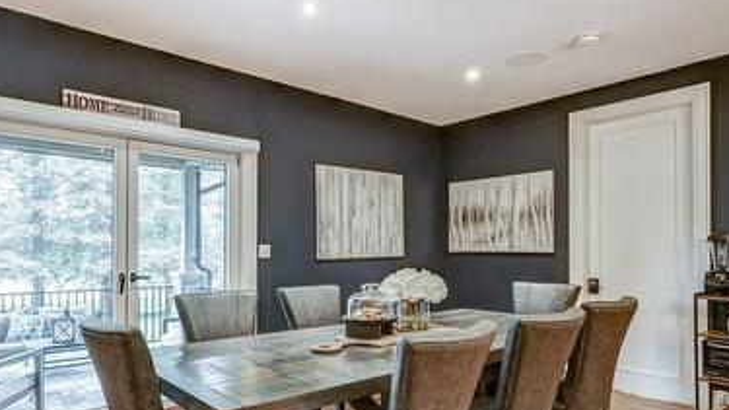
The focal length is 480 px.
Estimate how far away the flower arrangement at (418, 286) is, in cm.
265.8
